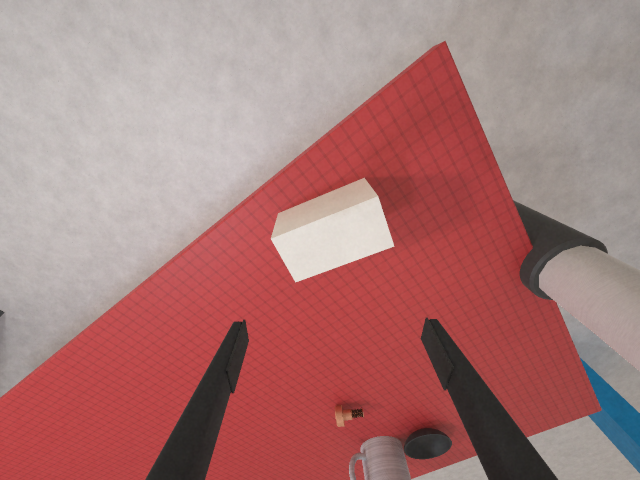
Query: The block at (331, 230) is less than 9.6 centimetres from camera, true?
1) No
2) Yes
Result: 1)
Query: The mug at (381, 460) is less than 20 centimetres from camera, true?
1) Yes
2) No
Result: 2)
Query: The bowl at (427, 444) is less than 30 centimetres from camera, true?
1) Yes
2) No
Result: 2)
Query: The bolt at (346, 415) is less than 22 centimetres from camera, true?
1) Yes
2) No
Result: 2)
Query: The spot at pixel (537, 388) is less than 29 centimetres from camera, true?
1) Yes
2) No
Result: 2)
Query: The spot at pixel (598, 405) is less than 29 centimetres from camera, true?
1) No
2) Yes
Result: 1)
